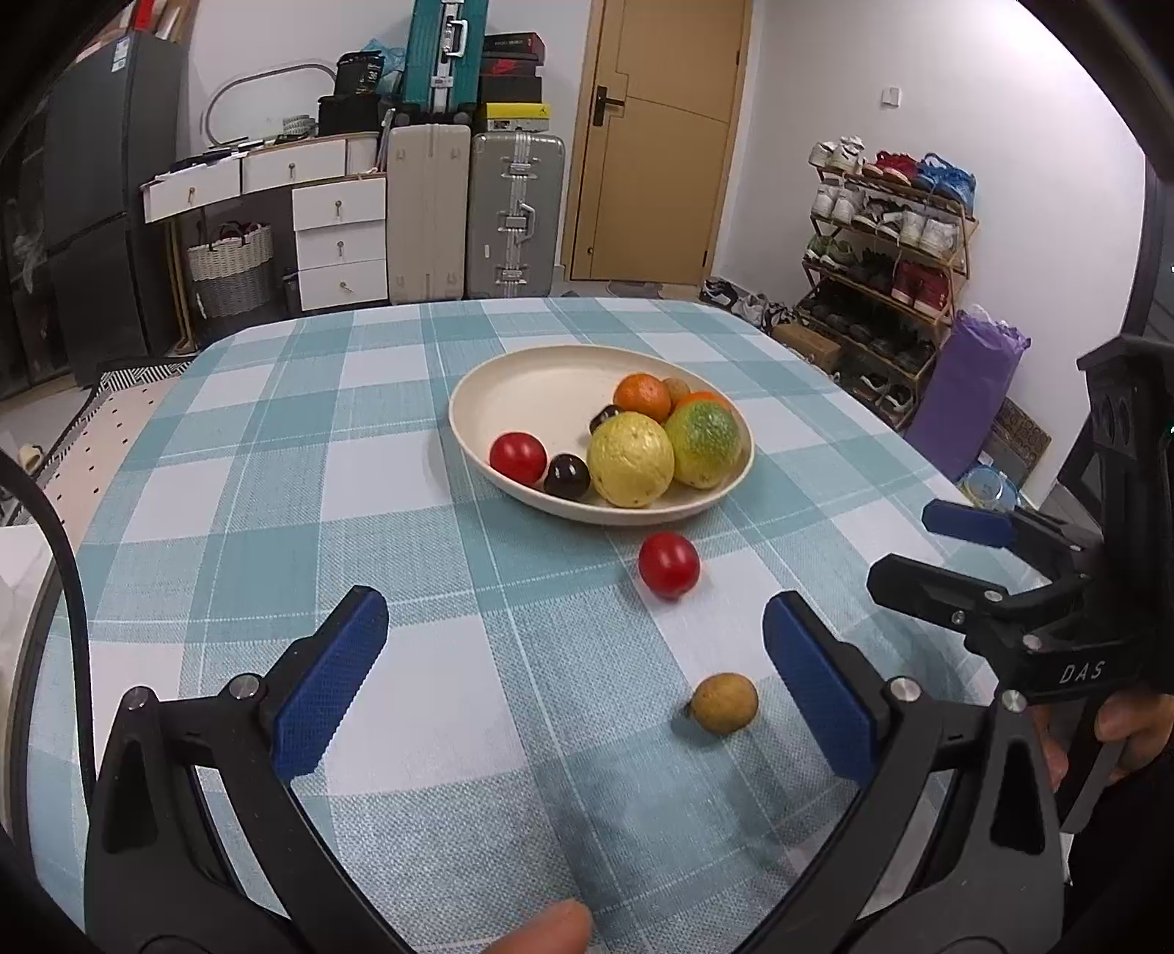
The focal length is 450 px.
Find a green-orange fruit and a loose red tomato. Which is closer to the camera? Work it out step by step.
Green-orange fruit: pixel (703, 441), depth ≈ 24.0 cm
Loose red tomato: pixel (668, 563), depth ≈ 19.5 cm
Comparison: 19.5 < 24.0
Answer: loose red tomato
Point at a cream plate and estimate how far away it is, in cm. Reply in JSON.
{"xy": [514, 382], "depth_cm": 33.5}
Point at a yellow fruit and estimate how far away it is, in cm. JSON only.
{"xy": [632, 459], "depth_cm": 22.1}
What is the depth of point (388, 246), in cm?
140.0
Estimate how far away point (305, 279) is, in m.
1.346
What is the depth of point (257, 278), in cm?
124.7
